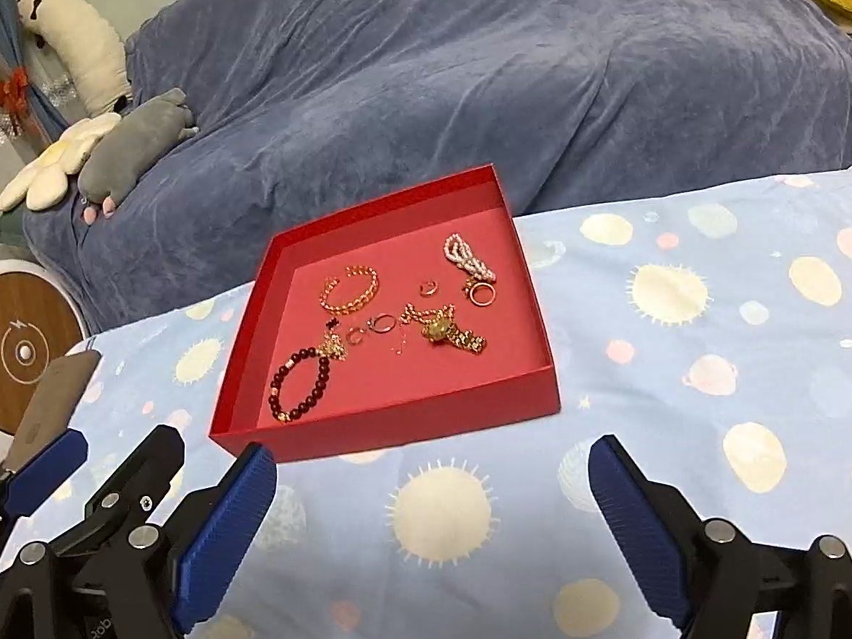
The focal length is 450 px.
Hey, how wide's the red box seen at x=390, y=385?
roughly 25.3 centimetres
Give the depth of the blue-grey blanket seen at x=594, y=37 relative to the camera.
73.3 centimetres from the camera.
